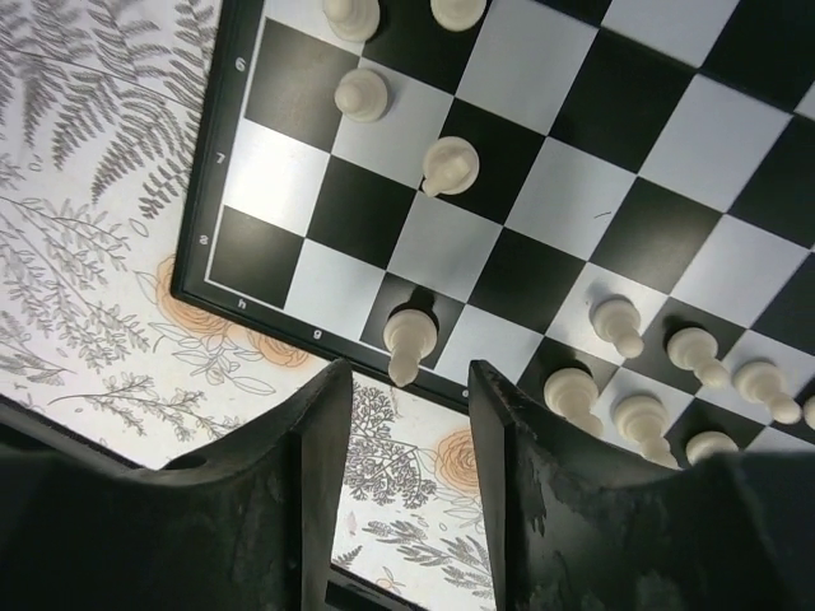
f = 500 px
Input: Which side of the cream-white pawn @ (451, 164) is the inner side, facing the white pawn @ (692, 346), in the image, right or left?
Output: right
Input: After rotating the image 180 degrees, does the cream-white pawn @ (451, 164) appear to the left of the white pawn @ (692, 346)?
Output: no
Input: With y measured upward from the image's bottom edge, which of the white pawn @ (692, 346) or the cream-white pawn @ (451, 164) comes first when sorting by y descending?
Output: the cream-white pawn
